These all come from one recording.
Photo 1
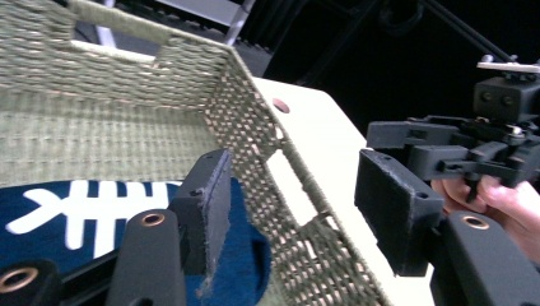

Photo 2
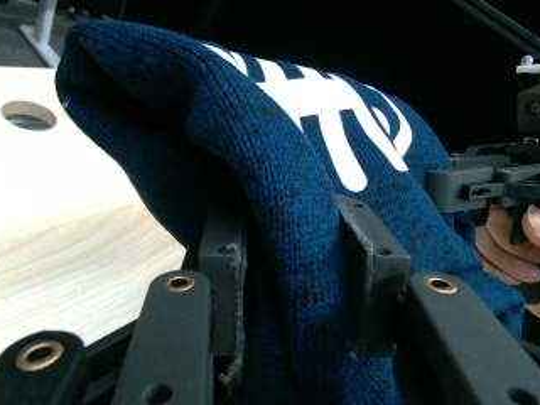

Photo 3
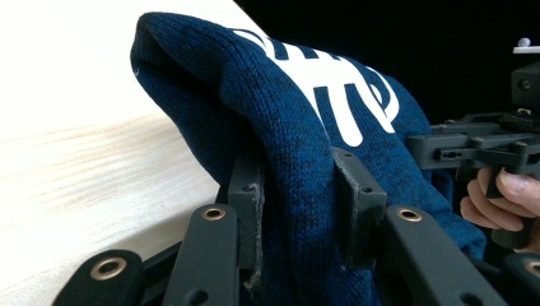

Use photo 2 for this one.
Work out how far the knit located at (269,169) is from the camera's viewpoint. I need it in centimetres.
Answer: 8.3cm
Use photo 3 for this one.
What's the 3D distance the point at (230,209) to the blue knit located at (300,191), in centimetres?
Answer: 2.1cm
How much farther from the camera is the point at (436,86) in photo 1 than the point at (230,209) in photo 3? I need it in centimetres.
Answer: 129.4cm
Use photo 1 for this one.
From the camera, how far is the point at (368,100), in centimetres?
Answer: 160.3cm
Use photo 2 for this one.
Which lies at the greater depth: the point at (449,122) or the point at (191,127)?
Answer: The point at (449,122)
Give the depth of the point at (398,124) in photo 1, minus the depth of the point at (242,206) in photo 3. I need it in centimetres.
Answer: 18.3cm
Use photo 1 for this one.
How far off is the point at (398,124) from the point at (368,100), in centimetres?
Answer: 144.7cm
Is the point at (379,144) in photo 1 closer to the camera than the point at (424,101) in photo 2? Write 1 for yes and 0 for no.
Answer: 1
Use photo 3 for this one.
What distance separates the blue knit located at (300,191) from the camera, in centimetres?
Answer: 8.0cm
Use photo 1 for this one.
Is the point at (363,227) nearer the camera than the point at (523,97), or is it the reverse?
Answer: The point at (523,97)
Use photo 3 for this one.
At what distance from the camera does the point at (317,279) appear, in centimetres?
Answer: 8.0cm
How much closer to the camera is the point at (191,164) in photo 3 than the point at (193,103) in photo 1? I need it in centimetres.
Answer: 17.7cm
